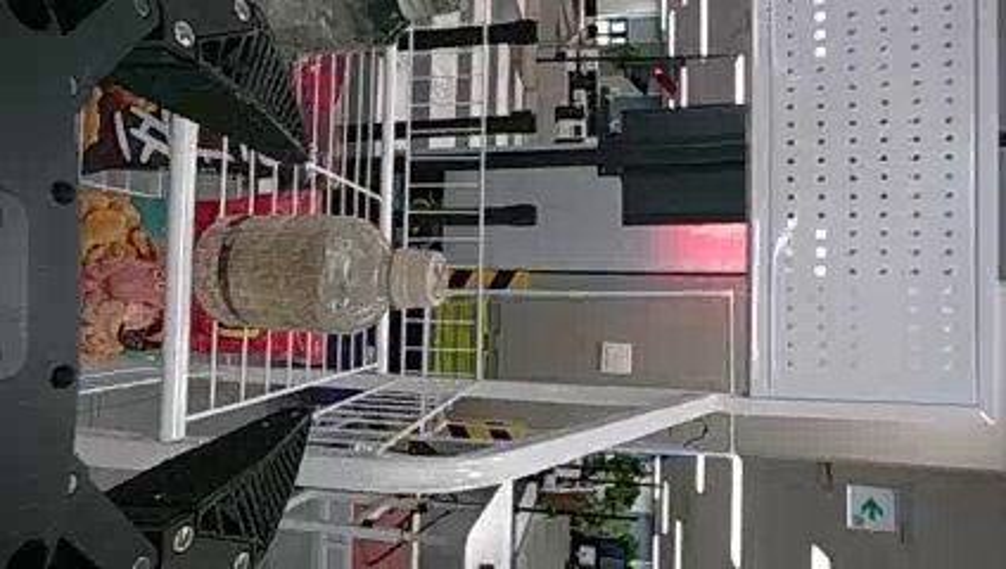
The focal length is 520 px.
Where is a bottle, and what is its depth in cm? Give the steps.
Location: (295, 273)
Edges: (321, 216), (321, 330)
Apparent size = 330 − 216 = 114 px
Real size ≈ 5.8 cm
Depth = focal length × real size ÷ apparent size = 520 × 5.8 ÷ 114 = 26.5 cm
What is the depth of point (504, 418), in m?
2.133
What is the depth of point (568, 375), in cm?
208.6
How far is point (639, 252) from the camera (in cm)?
210.5
